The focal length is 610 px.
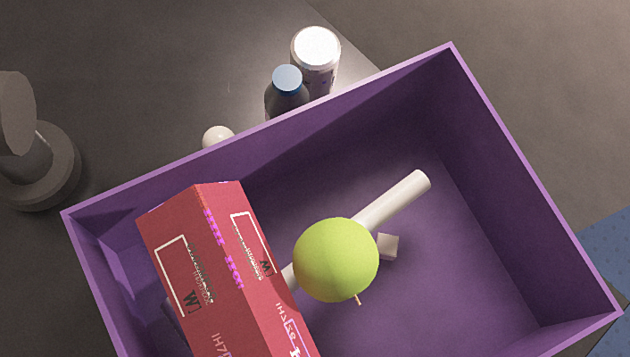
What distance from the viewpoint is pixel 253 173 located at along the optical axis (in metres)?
0.671

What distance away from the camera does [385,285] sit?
2.288 feet

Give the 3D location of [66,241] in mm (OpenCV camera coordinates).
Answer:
(-279, 71, 698)

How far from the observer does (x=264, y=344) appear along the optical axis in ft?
1.600

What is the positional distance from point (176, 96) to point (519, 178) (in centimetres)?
41.9

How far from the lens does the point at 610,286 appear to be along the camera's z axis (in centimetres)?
71.3

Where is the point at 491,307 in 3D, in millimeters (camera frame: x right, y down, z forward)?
(201, 147, 695)

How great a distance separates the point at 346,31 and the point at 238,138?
3.535 feet

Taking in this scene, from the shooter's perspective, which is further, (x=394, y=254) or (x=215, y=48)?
(x=215, y=48)

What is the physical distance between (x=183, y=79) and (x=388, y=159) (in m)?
0.273

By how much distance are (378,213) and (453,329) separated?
0.571 feet

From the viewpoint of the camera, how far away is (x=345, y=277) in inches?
20.75

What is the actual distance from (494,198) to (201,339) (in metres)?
0.343

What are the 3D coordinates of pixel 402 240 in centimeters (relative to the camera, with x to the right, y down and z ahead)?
(10.2, 7.2, 71.5)

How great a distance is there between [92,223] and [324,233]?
0.725 feet

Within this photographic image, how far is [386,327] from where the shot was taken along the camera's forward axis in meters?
0.682

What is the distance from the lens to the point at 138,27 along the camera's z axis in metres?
0.790

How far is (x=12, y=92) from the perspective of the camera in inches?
21.96

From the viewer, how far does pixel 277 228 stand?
2.337 feet
